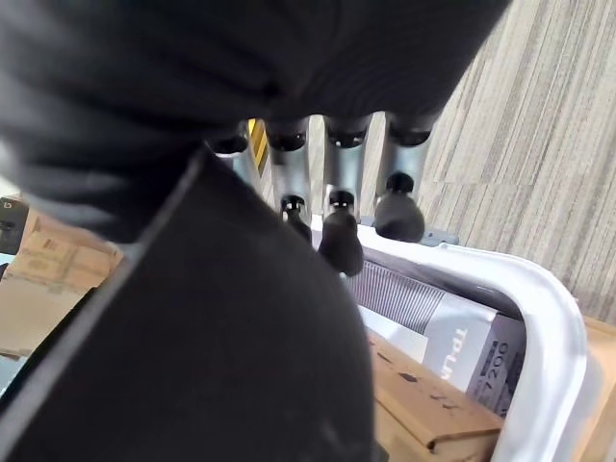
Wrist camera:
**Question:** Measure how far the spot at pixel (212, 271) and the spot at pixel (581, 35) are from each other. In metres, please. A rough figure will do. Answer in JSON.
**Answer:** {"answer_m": 0.97}

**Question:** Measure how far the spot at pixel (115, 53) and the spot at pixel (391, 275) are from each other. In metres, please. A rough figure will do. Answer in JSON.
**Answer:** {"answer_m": 0.33}

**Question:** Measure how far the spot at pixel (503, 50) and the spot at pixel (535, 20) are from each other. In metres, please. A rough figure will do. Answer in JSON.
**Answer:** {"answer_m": 0.08}

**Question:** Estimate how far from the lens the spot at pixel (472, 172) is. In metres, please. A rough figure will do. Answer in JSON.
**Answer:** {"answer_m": 0.77}

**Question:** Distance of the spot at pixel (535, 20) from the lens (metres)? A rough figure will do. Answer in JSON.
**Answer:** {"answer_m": 0.72}

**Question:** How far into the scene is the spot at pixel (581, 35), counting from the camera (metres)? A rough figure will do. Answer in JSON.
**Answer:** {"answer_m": 0.63}

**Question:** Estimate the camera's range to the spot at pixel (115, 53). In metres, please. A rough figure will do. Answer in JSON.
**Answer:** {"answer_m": 0.05}

